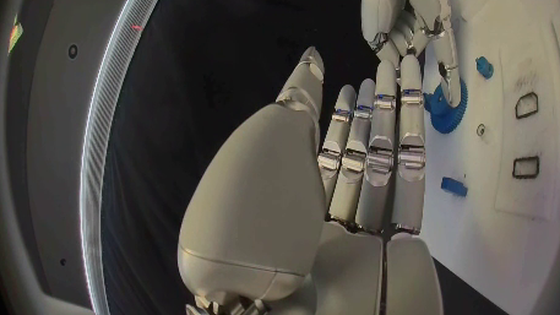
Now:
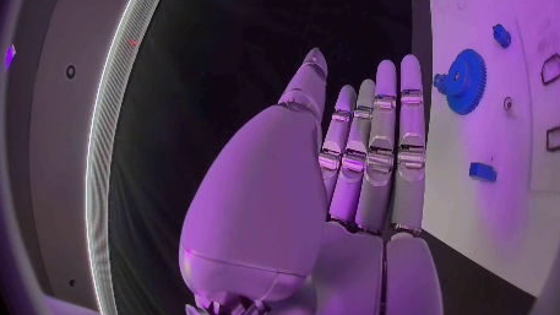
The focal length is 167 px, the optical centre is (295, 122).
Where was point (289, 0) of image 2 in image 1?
[293, 1]
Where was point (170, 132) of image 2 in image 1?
[169, 119]
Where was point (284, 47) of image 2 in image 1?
[285, 47]
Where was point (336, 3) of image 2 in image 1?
[338, 8]
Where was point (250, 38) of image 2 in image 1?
[252, 35]
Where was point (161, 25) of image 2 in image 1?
[164, 11]
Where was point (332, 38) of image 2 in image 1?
[332, 43]
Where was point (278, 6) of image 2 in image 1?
[281, 6]
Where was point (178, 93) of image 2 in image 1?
[178, 82]
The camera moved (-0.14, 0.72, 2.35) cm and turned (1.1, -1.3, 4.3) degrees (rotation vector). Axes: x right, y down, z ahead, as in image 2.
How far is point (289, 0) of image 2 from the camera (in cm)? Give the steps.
In image 1: (293, 1)
Lens distortion: too large to triangulate
Depth ≈ 61.0 cm
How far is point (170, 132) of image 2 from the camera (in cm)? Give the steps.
In image 1: (169, 119)
Lens distortion: too large to triangulate
Depth ≈ 64.4 cm
